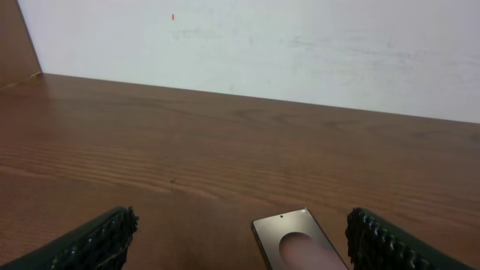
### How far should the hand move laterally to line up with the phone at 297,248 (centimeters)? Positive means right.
+6

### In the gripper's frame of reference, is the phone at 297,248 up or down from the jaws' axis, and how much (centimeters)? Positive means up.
-15

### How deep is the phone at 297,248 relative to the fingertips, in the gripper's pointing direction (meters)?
0.11

